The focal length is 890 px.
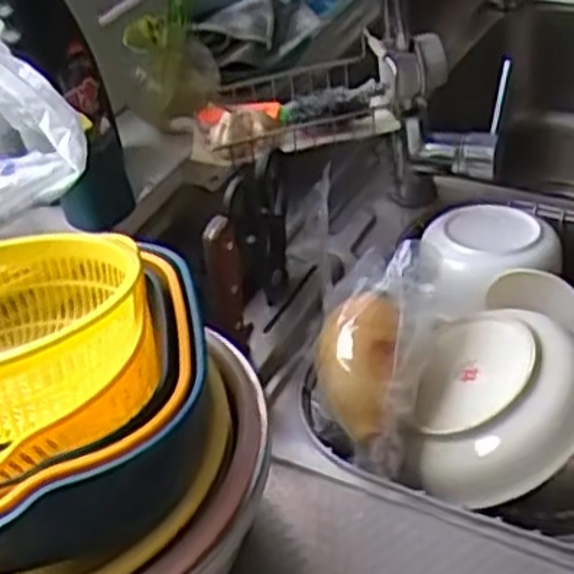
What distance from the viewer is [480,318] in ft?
2.332

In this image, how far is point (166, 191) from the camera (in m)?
0.859

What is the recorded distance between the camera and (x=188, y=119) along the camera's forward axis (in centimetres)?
83.9

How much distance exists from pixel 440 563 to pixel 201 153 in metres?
0.392

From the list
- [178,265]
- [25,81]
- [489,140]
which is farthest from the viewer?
[489,140]

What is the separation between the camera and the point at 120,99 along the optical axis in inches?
33.23

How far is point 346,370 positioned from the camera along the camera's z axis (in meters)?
0.632

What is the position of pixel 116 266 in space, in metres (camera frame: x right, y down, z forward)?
(-0.100, -0.012, 0.532)

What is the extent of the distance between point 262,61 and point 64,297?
18.69 inches

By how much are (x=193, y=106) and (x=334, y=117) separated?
0.537ft

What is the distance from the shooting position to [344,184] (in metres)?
1.125

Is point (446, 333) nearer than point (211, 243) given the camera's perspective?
No

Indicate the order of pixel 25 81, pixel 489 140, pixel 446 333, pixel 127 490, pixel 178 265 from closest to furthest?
pixel 127 490
pixel 178 265
pixel 25 81
pixel 446 333
pixel 489 140

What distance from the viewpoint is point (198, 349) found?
47.7 cm

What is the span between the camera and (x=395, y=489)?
2.037ft

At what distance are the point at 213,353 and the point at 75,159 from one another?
174 millimetres

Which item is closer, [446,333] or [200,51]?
[446,333]

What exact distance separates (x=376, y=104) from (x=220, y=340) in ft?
0.927

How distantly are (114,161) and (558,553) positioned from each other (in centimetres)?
47.6

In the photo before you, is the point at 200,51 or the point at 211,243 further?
the point at 200,51

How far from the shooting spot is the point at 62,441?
17.46 inches

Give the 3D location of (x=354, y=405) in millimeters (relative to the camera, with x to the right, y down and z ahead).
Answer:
(48, 83, 629)

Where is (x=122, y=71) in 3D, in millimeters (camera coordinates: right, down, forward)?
(-155, -202, 834)
